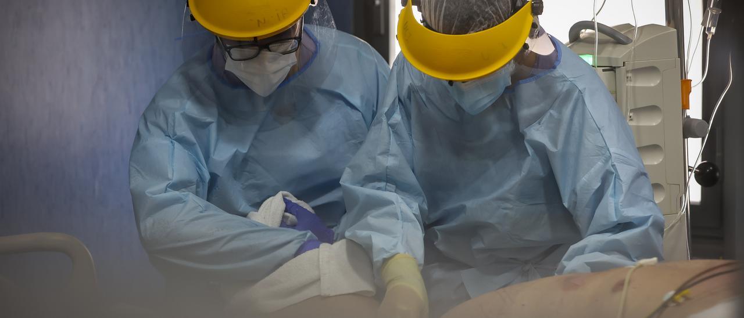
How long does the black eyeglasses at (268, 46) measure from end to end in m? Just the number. 0.14
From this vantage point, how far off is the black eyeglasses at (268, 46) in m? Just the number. 1.64
